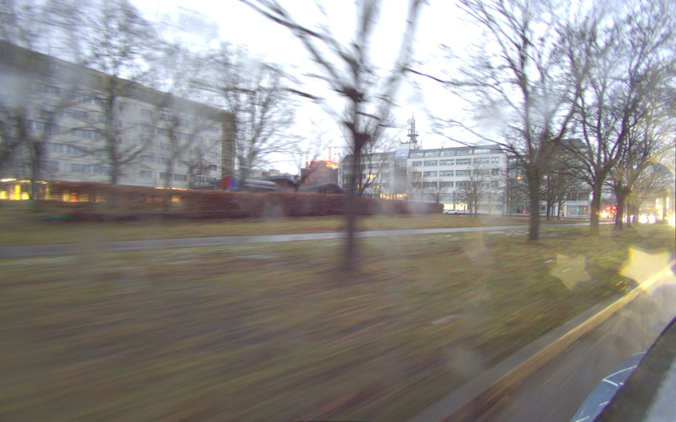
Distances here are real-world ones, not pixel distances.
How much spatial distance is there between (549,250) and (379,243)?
5.34m

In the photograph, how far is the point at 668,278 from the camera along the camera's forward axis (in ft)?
26.2

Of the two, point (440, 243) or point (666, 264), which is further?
point (440, 243)

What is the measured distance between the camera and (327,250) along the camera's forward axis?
399 inches

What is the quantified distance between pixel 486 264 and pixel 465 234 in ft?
31.0

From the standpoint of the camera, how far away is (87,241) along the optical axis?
10.5m

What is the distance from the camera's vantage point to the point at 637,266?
27.5 feet

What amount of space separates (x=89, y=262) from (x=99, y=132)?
998 inches

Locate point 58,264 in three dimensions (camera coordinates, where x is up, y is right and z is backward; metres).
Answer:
(-1.11, -5.46, -6.94)

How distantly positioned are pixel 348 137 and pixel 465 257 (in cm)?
479

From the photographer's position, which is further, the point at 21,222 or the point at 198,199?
the point at 198,199

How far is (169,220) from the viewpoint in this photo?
19.6m

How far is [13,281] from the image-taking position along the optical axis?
565 cm

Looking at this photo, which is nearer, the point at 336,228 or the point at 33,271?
the point at 33,271

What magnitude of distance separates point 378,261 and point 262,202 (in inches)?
733

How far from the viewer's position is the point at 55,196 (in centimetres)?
1544

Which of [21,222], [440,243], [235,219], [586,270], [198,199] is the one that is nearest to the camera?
[586,270]

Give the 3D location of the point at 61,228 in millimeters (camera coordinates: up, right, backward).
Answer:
(-858, -11113, -14260)

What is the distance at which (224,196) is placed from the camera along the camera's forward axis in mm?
22657

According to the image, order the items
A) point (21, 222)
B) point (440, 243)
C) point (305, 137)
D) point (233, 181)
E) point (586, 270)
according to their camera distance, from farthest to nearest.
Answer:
point (233, 181), point (305, 137), point (21, 222), point (440, 243), point (586, 270)

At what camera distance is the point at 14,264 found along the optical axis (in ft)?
22.3

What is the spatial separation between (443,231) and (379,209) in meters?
25.0

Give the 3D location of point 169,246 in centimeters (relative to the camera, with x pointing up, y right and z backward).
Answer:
(-106, -455, -973)
